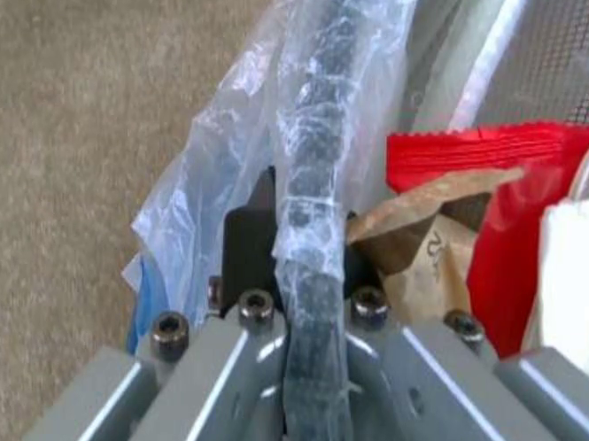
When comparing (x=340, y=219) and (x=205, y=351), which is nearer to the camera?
(x=205, y=351)

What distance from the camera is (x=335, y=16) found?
116 mm

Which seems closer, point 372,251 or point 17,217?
point 372,251

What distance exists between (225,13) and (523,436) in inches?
16.75

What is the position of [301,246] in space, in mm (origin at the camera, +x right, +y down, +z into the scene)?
(1, 5, 103)

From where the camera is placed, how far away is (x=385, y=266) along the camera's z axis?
0.121 metres

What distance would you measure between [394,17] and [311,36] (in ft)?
0.072

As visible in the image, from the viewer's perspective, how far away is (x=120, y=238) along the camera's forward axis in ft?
1.158

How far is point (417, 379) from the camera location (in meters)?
0.088

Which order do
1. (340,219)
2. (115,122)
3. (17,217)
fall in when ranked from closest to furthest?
1. (340,219)
2. (17,217)
3. (115,122)

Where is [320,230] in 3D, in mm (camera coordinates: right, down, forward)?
(6, 2, 104)

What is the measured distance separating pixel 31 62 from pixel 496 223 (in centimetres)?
40.3

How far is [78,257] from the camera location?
13.38 inches

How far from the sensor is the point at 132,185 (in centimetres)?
36.7

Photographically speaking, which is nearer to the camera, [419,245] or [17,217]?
[419,245]

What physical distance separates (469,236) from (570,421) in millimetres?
51

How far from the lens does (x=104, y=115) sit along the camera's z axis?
37.8 centimetres

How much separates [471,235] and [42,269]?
32.6 cm

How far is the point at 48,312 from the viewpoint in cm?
32.3

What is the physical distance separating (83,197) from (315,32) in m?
0.301

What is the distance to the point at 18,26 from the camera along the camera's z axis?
37.9cm

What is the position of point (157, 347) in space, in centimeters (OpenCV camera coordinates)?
(-3.0, 2.1, 9.4)

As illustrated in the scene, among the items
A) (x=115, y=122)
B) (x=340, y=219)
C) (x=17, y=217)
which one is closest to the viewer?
(x=340, y=219)
